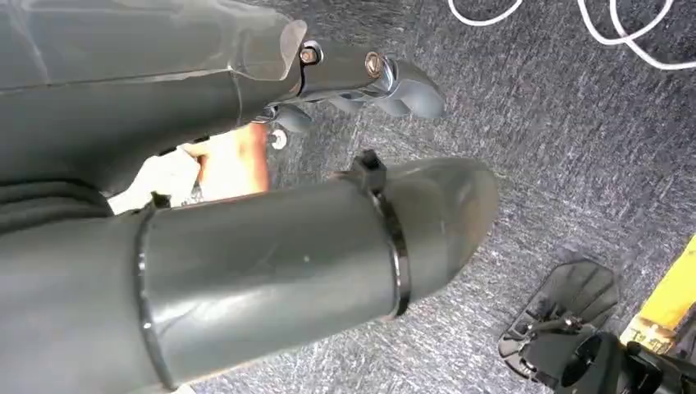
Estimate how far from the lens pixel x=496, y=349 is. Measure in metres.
0.686m.
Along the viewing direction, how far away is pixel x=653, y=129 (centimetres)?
51.1cm.
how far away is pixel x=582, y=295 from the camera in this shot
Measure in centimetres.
57.5cm.
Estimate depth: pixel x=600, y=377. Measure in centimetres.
22.6cm.
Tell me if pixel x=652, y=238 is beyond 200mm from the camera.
Yes.
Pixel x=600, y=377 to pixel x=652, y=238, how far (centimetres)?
42.2cm.
